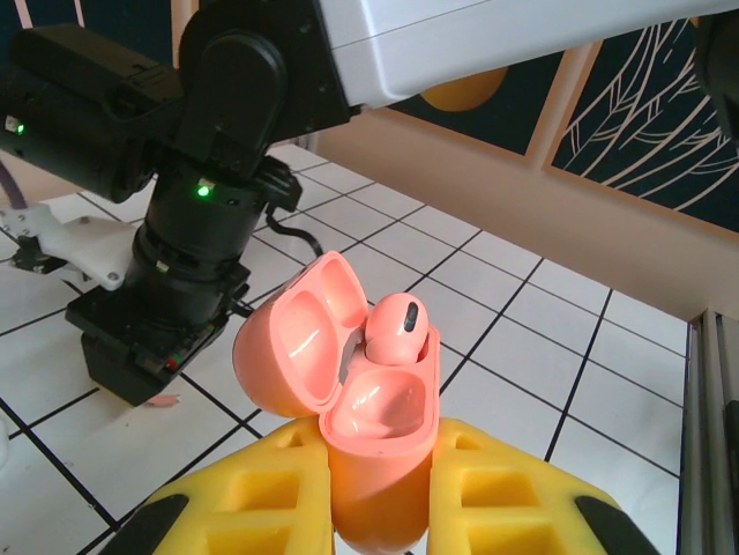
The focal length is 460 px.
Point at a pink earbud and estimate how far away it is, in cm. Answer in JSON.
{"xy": [396, 330], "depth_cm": 10.6}
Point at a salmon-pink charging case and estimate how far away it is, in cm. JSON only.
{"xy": [378, 422], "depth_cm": 8.9}
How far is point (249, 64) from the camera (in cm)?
16.9
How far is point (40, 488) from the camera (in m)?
0.28
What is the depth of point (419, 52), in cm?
18.1
